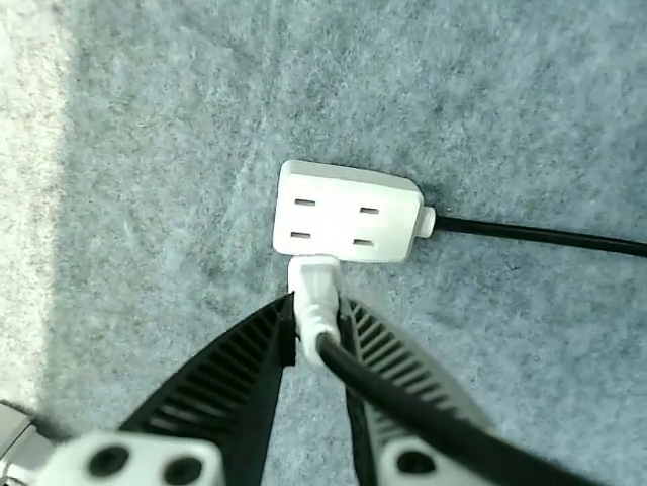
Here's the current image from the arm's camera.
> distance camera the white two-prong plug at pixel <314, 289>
About 131 mm from the camera.
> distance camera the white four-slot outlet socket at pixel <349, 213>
About 153 mm from the camera.
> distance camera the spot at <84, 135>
About 165 mm from the camera.
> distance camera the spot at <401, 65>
About 152 mm from the camera.
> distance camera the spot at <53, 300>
About 196 mm from the camera.
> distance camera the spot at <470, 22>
About 146 mm from the camera.
